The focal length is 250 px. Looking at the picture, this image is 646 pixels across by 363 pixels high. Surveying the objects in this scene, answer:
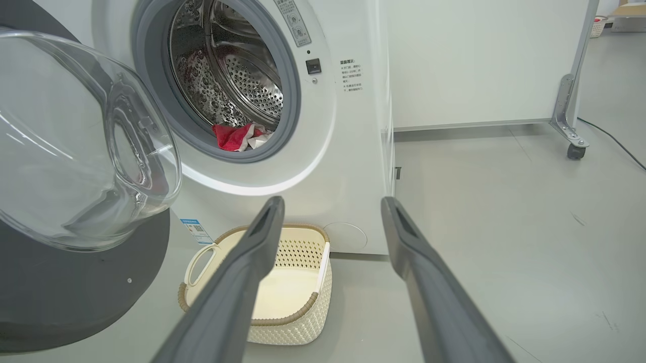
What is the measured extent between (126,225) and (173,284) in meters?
0.415

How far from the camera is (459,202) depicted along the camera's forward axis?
69.3 cm

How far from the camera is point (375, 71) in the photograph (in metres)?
0.346

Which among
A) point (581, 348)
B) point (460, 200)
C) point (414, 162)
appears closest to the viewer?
point (581, 348)

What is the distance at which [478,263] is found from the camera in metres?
0.522

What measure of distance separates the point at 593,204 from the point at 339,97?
69.6 cm

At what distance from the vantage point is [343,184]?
1.539ft

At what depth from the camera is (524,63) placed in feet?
2.408

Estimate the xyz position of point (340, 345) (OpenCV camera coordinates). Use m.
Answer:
(0.032, 0.265, 0.444)

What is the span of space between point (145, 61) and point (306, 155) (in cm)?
34.8

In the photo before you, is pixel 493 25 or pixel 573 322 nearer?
pixel 573 322

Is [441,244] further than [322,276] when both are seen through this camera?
Yes

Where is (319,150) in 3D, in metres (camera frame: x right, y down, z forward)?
(-0.005, -0.091, 0.448)

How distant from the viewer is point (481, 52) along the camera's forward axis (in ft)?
2.460

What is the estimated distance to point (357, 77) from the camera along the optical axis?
34.9 cm

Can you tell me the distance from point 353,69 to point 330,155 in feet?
0.465

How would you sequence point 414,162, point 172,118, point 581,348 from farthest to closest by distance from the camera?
point 414,162, point 172,118, point 581,348

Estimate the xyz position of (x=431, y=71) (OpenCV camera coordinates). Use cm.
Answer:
(37.0, -43.7, 82.4)

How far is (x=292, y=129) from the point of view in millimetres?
439

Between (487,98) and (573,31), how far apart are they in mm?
267

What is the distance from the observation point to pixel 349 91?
362 millimetres

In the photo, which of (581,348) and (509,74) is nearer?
(581,348)

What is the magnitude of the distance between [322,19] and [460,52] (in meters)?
0.673
